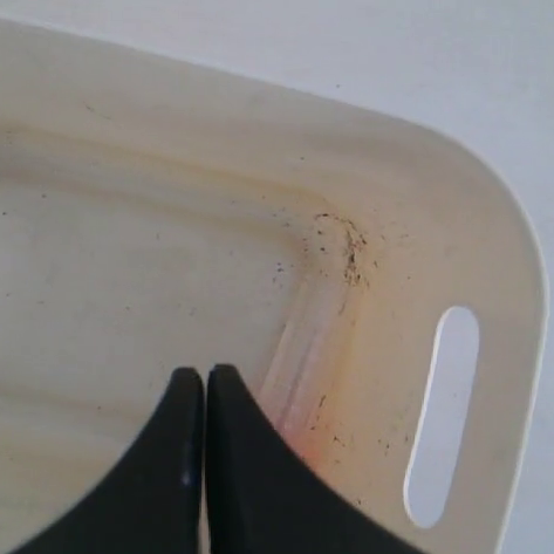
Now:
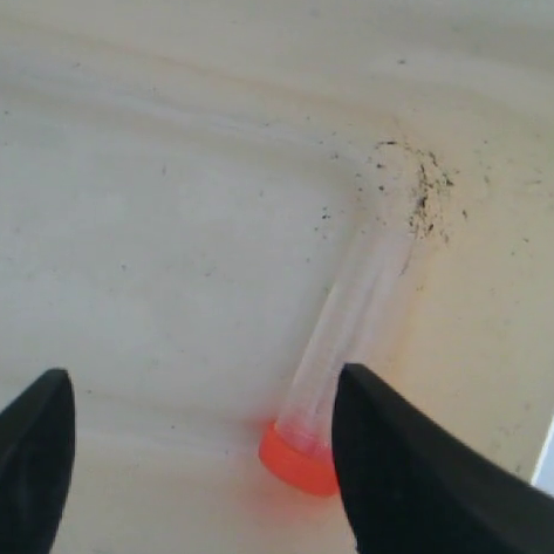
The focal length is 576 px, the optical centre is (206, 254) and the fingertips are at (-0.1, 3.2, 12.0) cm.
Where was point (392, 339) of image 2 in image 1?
[334, 362]
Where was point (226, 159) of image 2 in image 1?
[205, 228]
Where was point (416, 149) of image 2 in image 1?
[341, 218]
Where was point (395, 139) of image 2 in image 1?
[327, 212]
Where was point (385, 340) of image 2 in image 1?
[329, 363]
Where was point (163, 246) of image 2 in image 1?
[157, 293]
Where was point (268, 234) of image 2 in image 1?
[237, 283]
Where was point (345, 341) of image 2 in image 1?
[298, 365]
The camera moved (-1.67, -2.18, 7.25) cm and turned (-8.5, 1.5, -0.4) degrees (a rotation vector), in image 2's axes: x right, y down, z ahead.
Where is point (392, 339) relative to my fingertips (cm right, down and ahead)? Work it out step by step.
Same point in image 1: (334, 362)
Lens distortion: small
Without the rotation = (334, 362) rotated by (8.5, -1.5, 0.4) degrees = (316, 276)
Parallax in x = 316 − 392 = -76 px
Pixels from centre = 316 − 206 = 110 px
Depth = (focal length × move right − pixels from centre × move ahead) ÷ parallax = (576 × (-1.67) − 110 × 7.25) ÷ (-76) = (-961.92 − 797.5) ÷ (-76) = -1759.42 ÷ (-76) = 23.2 cm
Right of the camera = (x − centre x) × depth ÷ focal length = (392 − 206) × 23.2 ÷ 576 = 7.5 cm
Down from the camera = (y − centre y) × depth ÷ focal length = (339 − 254) × 23.2 ÷ 576 = 3.4 cm
Offset = (right, down, depth) − fingertips = (7.5, 3.4, 23.2) − (-0.1, 3.2, 12.0) = (7.6, 0.2, 11.2) cm
Between the fingers? no
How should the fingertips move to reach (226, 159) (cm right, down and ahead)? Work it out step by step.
Same point in image 1: (205, 228)
Lens distortion: small
Without the rotation = (205, 228) rotated by (8.5, -1.5, 0.4) degrees = (190, 141)
Parallax in x = 190 − 226 = -36 px
Pixels from centre = 190 − 206 = -16 px
Depth = (focal length × move right − pixels from centre × move ahead) ÷ parallax = (576 × (-1.67) − (-16) × 7.25) ÷ (-36) = (-961.92 − (-116)) ÷ (-36) = -845.92 ÷ (-36) = 23.5 cm
Right of the camera = (x − centre x) × depth ÷ focal length = (226 − 206) × 23.5 ÷ 576 = 0.8 cm
Down from the camera = (y − centre y) × depth ÷ focal length = (159 − 254) × 23.5 ÷ 576 = -3.9 cm
Offset = (right, down, depth) − fingertips = (0.8, -3.9, 23.5) − (-0.1, 3.2, 12.0) = (0.9, -7.1, 11.5) cm
Between the fingers? no
